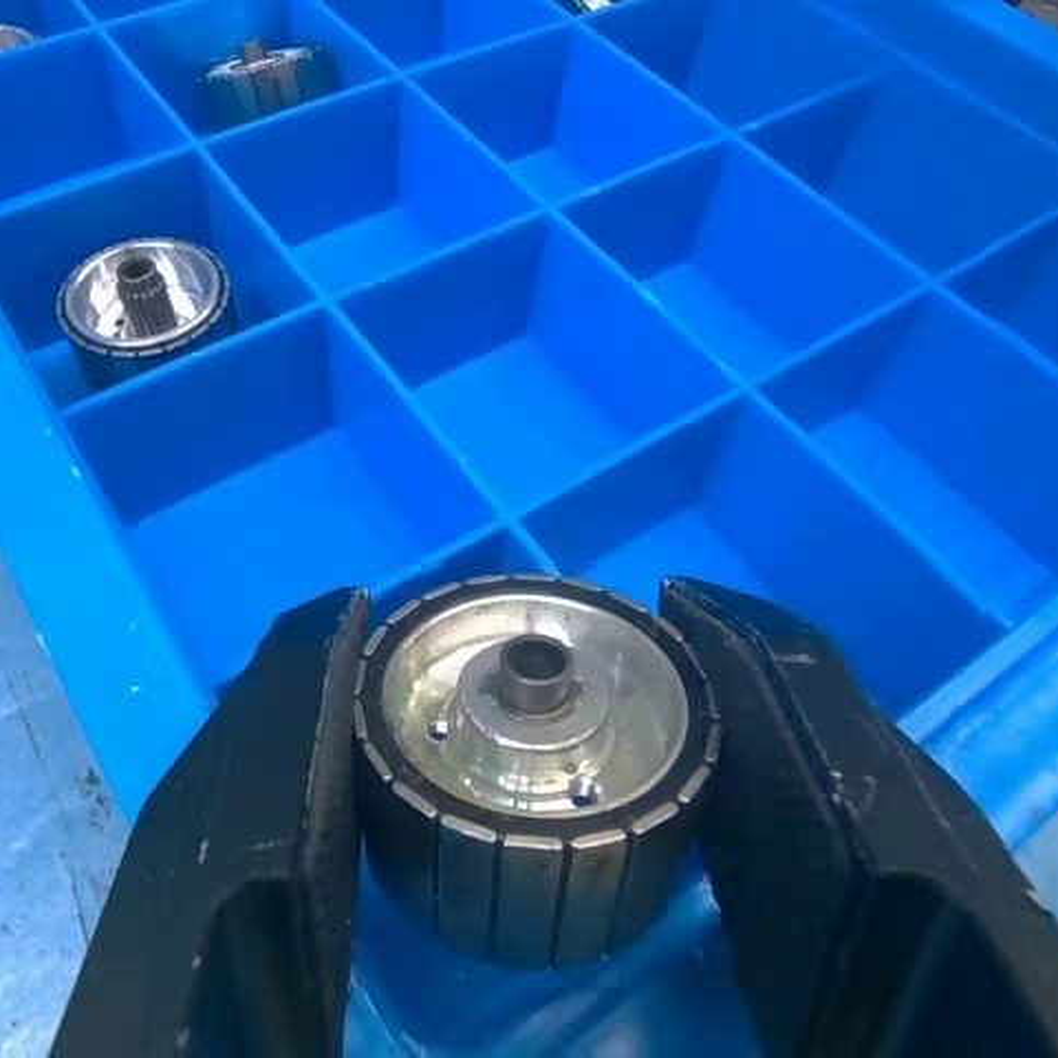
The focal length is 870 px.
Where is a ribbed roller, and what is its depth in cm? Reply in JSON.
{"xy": [530, 761], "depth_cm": 7.5}
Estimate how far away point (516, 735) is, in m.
0.076
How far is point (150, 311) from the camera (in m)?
0.169
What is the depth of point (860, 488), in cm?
13.7
